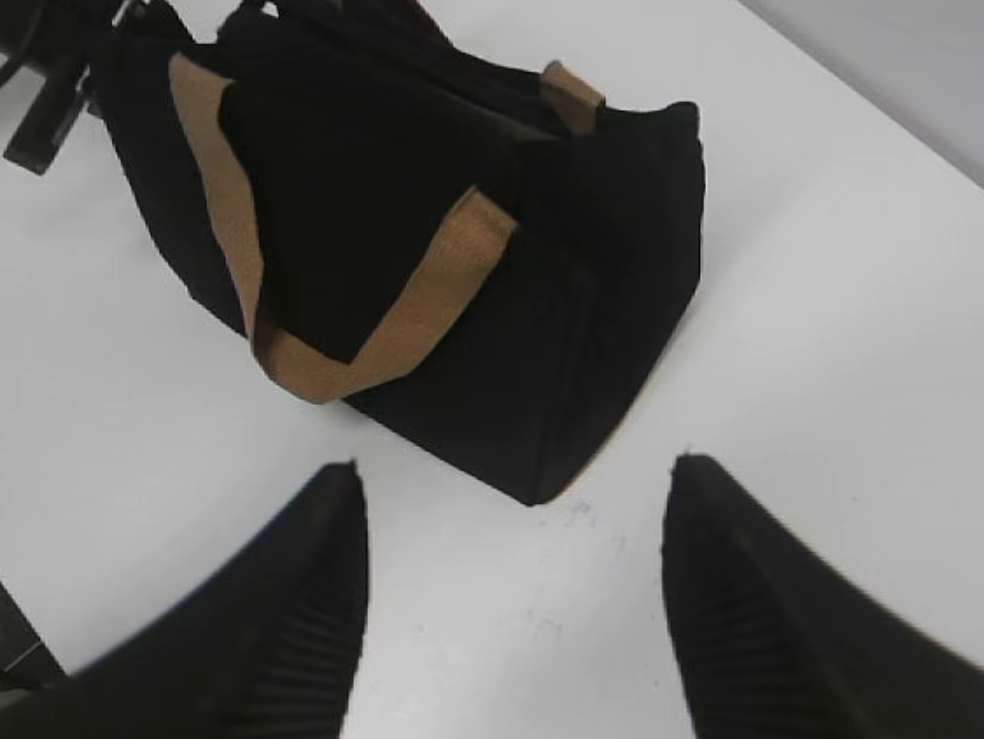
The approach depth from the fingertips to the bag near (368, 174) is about 22.8cm.
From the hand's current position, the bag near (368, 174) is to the left.
